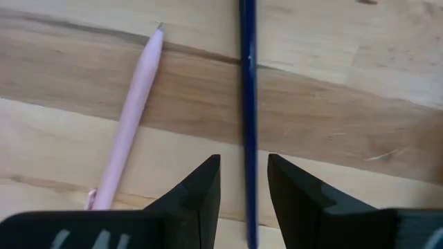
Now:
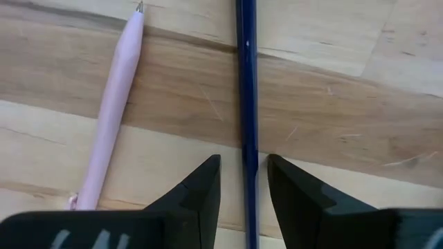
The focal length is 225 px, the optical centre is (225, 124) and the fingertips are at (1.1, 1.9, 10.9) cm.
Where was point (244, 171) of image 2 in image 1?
[245, 167]
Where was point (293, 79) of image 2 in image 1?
[287, 86]
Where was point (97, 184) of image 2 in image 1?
[115, 179]
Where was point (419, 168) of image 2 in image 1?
[393, 162]
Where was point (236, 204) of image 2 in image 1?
[237, 198]
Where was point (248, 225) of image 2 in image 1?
[249, 216]
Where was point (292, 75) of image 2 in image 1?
[286, 83]
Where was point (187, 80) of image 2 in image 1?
[198, 87]
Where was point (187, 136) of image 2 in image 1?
[196, 136]
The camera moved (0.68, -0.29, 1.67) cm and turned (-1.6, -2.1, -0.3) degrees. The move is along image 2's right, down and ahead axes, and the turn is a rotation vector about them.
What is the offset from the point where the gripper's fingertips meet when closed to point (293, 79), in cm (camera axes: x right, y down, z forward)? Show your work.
In image 1: (287, 86)
Lens distortion: small
With the camera's turn undone = (287, 86) rotated by (1.6, 2.1, 0.3) degrees = (297, 79)
Shift in x = 297 - 293 = 4 px, too small to triangulate
Depth by eye ≈ 9.9 cm
Right of the camera = (x - centre x) * depth / focal length = (293 - 225) * 9.9 / 225 = 3.0 cm
Down from the camera = (y - centre y) * depth / focal length = (79 - 124) * 9.9 / 225 = -2.0 cm
Offset = (right, down, depth) - fingertips = (3.0, -2.0, 9.9) - (1.1, 1.9, 10.9) = (1.9, -3.9, -1.0) cm
Between the fingers? no
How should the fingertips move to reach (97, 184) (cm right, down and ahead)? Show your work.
In image 1: (115, 179)
Lens distortion: small
With the camera's turn undone = (115, 179) rotated by (1.6, 2.1, 0.3) degrees = (125, 171)
Shift in x = 125 - 97 = 28 px
Pixels from centre = 125 - 225 = -100 px
Depth = (focal length * move right - pixels from centre * move ahead) / shift = (225 * 0.68 - (-100) * 1.67) / 28 = (153 - (-167)) / 28 = 320 / 28 = 11.4 cm
Right of the camera = (x - centre x) * depth / focal length = (97 - 225) * 11.4 / 225 = -6.5 cm
Down from the camera = (y - centre y) * depth / focal length = (184 - 124) * 11.4 / 225 = 3.0 cm
Offset = (right, down, depth) - fingertips = (-6.5, 3.0, 11.4) - (1.1, 1.9, 10.9) = (-7.6, 1.1, 0.5) cm
Between the fingers? no
